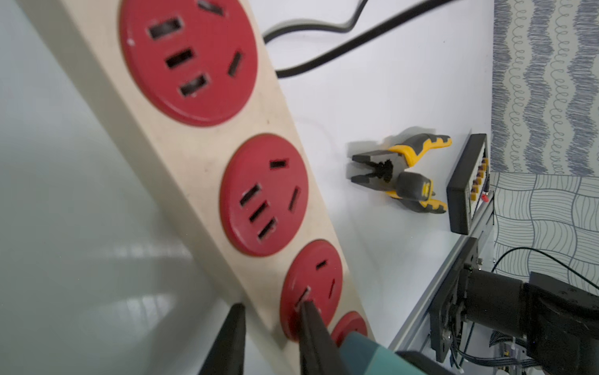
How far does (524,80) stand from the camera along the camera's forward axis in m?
0.539

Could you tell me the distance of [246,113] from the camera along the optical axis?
0.249 ft

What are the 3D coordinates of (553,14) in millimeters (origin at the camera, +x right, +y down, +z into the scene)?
(437, -283, 492)

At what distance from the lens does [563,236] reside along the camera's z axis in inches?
22.44

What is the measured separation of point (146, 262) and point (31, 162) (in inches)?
1.66

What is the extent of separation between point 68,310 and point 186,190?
0.049m

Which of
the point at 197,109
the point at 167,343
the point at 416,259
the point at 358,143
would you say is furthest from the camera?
the point at 416,259

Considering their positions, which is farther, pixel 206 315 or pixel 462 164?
pixel 462 164

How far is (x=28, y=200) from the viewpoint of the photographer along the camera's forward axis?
6.2 centimetres

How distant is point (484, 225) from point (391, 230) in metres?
0.427

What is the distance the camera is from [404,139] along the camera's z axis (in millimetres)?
241

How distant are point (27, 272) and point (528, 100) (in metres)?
0.715

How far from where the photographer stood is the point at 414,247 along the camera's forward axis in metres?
0.280

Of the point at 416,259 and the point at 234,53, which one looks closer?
the point at 234,53

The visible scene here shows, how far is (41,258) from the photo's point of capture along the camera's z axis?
65 mm

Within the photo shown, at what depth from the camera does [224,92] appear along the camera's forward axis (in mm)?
68

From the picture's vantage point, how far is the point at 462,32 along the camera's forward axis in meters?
0.361

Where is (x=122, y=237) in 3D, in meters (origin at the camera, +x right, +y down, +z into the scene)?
(-0.056, 0.014, 0.080)

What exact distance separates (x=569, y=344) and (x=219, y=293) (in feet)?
1.200

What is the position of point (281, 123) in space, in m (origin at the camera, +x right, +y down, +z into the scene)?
(-0.006, -0.020, 0.087)

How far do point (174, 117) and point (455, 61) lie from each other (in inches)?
15.06

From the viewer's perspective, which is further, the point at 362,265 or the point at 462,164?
the point at 462,164

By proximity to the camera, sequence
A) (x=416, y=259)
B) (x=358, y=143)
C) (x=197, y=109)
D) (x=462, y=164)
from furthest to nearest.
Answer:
(x=462, y=164) > (x=416, y=259) > (x=358, y=143) > (x=197, y=109)
